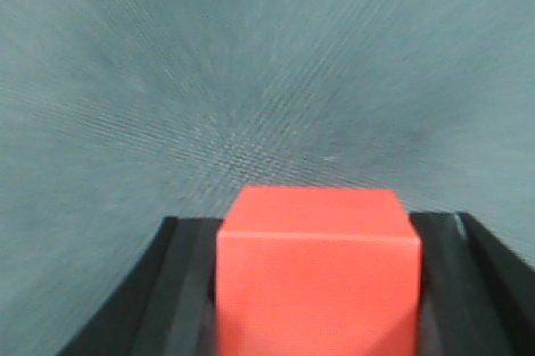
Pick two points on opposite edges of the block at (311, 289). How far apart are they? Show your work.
Real size ≈ 3.4 cm
Opposite edges: (214, 288), (421, 291)
Size in the image = √((421 − 214)² + (291 − 288)²) = 207 px
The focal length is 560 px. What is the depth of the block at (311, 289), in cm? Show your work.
Distance = focal length × real size / size in the image = 560 × 3.4 / 207 = 9.2 cm
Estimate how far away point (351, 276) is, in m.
0.094
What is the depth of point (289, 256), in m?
0.094
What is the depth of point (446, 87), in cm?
18.8
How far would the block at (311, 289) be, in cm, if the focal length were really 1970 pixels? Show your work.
Distance = focal length × real size / size in the image = 1970 × 3.4 / 207 = 32.4 cm
